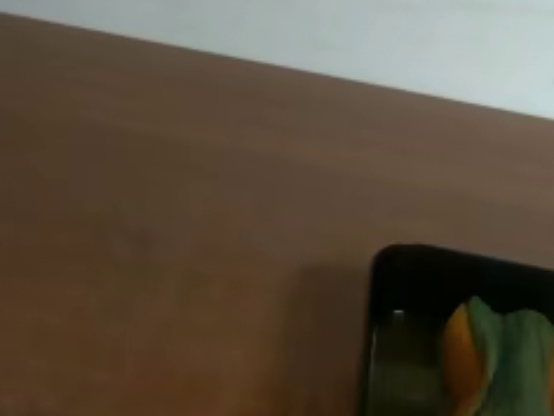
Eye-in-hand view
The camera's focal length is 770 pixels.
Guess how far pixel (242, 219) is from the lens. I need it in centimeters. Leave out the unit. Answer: 43.8
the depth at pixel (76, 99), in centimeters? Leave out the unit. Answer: 53.3
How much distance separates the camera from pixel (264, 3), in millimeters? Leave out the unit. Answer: 603
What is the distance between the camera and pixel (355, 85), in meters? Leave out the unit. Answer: 0.618
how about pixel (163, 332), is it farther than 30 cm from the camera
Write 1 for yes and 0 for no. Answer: 1
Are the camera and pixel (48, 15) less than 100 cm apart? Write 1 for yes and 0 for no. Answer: 1
